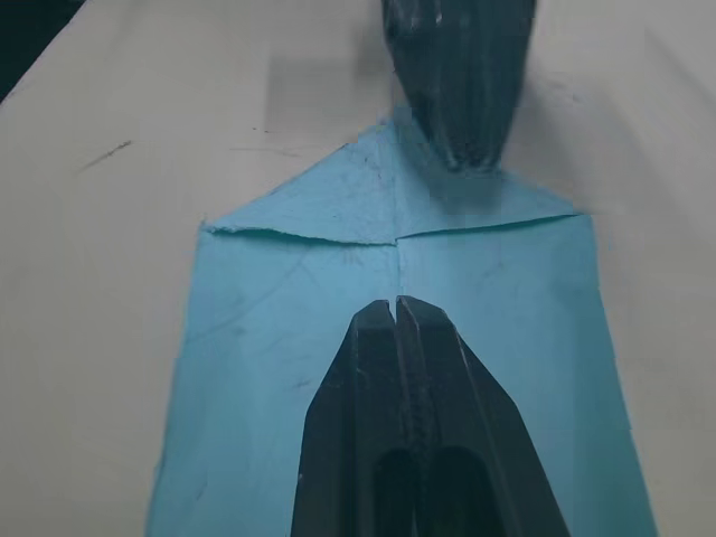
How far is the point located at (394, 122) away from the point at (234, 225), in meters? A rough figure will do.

0.06

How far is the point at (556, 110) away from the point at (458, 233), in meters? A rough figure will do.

0.07

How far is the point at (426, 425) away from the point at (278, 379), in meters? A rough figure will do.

0.04

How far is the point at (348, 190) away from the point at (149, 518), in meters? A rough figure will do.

0.09

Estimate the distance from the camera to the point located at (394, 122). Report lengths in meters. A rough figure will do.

0.14

